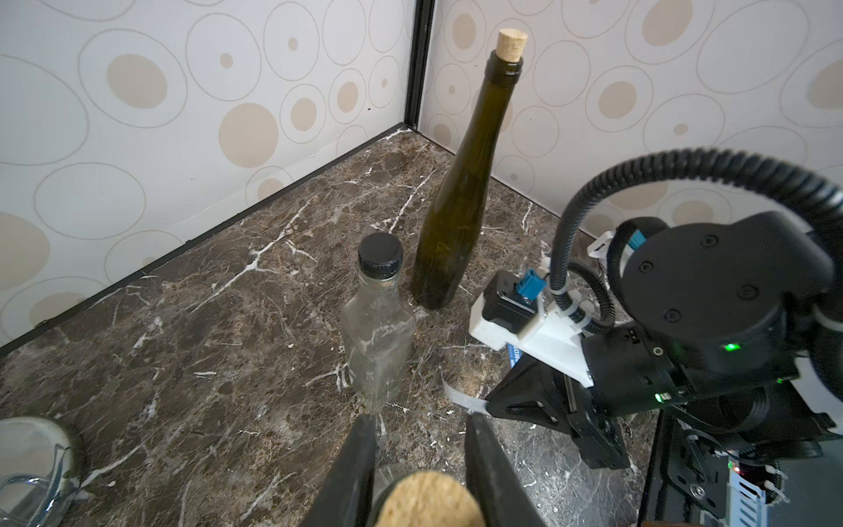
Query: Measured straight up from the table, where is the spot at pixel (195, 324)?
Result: 0.0 cm
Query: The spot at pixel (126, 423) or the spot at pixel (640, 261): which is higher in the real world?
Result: the spot at pixel (640, 261)
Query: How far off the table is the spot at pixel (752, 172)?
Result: 37.1 cm
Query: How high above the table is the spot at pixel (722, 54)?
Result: 30.4 cm
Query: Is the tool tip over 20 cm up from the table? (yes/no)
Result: yes
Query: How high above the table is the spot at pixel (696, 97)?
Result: 25.0 cm
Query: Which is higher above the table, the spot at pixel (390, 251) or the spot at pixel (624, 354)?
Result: the spot at pixel (390, 251)
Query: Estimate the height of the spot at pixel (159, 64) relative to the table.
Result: 21.9 cm
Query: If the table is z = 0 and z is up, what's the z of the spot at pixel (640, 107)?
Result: 20.9 cm
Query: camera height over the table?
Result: 41.4 cm
